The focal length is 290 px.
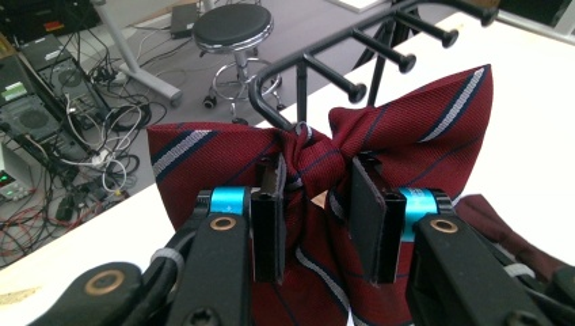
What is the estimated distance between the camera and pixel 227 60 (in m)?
1.717

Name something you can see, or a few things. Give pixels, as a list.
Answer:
- striped bow tie (406,122)

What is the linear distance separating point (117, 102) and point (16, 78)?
45.2 centimetres

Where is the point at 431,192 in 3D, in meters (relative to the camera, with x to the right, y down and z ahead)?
(0.038, 0.008, 0.076)

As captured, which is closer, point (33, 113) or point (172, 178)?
point (172, 178)

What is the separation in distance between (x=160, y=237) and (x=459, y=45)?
564mm

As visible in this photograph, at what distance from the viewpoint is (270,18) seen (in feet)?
3.653

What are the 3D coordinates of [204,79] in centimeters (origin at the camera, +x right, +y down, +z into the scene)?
(-45.3, -45.3, 161.4)

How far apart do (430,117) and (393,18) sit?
16.4 centimetres

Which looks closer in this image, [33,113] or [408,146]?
[408,146]

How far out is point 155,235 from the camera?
33.2 cm

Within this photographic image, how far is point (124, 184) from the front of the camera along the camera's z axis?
46.91 inches

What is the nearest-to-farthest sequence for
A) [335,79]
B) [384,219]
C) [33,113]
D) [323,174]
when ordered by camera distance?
[384,219]
[323,174]
[335,79]
[33,113]

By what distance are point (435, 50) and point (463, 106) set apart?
502 mm

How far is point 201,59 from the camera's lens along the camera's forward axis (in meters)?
1.751

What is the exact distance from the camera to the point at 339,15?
6.414 feet

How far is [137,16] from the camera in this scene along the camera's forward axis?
4.877 ft

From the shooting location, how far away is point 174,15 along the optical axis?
2059 mm
